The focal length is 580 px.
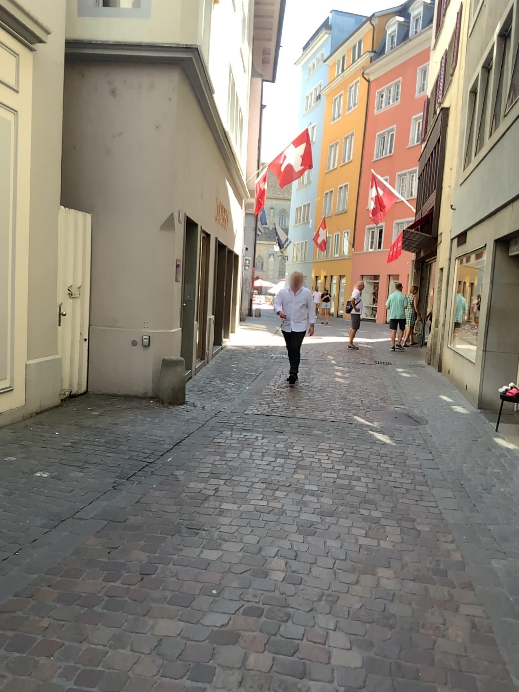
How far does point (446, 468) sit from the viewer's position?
4.89 m

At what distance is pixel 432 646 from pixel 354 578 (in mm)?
569

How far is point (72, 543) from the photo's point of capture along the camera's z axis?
308 centimetres

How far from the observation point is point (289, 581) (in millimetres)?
2775

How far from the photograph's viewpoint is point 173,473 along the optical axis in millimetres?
4293

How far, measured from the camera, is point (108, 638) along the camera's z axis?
2.26 m

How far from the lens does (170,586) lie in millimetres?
2662

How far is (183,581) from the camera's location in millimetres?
2719

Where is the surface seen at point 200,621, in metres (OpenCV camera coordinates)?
(-0.25, 1.15, 2.39)

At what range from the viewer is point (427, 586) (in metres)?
2.84

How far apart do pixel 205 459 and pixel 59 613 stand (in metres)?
2.29

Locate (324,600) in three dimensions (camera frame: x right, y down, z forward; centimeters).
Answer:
(29, 117, 263)

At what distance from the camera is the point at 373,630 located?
7.97 ft

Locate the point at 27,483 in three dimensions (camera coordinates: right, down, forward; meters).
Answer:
(-1.58, 0.95, 3.89)
